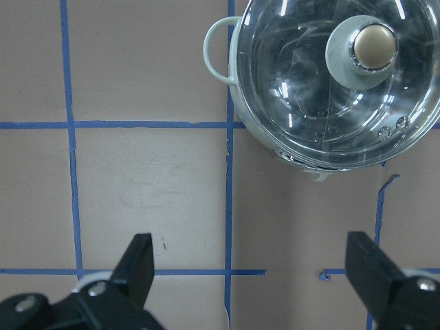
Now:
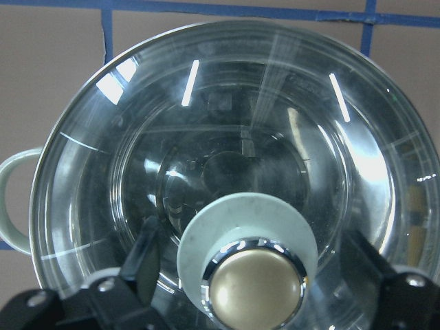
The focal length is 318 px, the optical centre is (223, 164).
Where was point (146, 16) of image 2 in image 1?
out of view
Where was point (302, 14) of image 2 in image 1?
out of view
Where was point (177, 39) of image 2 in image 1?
out of view
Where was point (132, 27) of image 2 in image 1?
out of view
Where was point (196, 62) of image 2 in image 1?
out of view
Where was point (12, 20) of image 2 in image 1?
out of view
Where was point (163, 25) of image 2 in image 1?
out of view
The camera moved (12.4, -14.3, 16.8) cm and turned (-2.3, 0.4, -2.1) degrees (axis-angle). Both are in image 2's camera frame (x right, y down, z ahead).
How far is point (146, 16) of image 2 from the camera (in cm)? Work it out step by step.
In image 1: out of view, so can't triangulate
Depth by eye ≈ 29.9 cm
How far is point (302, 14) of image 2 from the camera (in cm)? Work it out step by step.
In image 1: out of view, so can't triangulate
Depth by eye ≈ 30.1 cm
